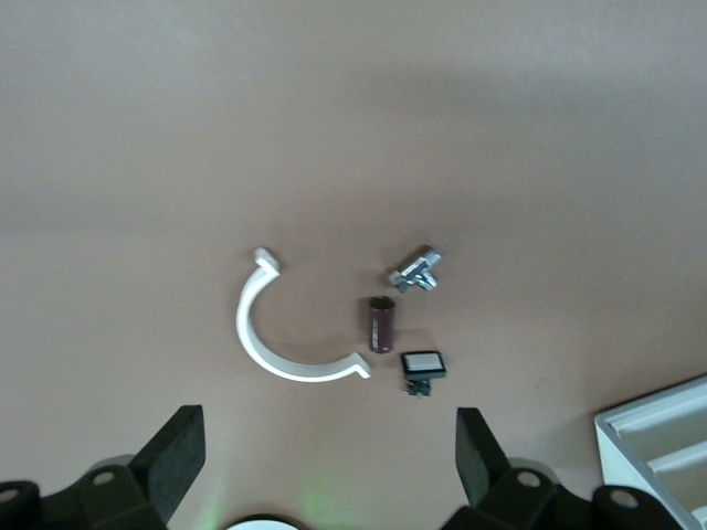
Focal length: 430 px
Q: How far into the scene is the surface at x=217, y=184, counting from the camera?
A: About 16.4 inches.
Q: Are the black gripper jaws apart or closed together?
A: The gripper jaws are apart.
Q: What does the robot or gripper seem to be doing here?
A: It seems to be getting ready to pick up one of the small parts on the surface.
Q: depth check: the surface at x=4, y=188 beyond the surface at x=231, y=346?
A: No.
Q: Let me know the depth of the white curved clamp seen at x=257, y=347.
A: About 19.3 inches.
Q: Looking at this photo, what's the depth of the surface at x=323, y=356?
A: About 20.5 inches.
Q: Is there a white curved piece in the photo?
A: Yes, there is.
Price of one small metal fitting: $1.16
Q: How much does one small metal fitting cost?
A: One small metal fitting costs $1.16.
